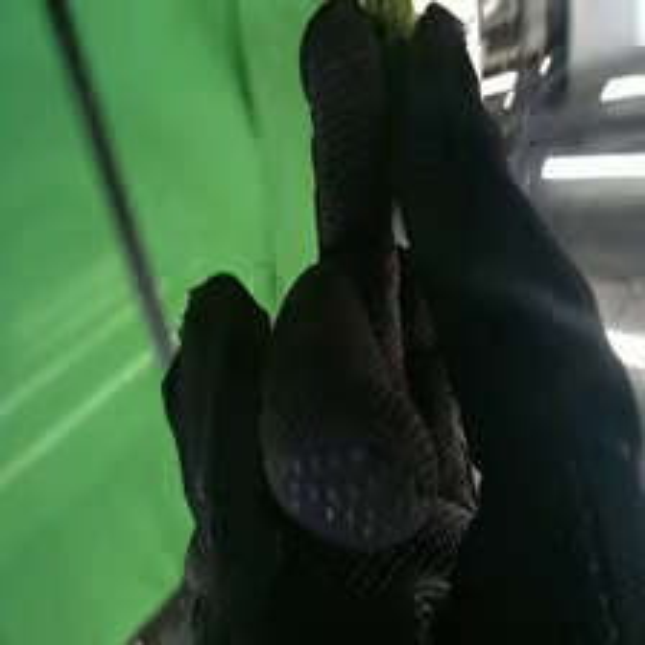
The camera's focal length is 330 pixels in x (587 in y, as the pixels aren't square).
Depth of the point at 110,349 from the viewer? Roughly is fine. Don't use digits.
One hundred centimetres.
So how much further back is the point at 182,188 than the point at 375,136, then? Roughly is fine. Don't use digits.
One hundred one centimetres.
What is the direct line distance between the point at 375,136 and the point at 142,105? Roughly is fine. Don't use digits.
One hundred fourteen centimetres.
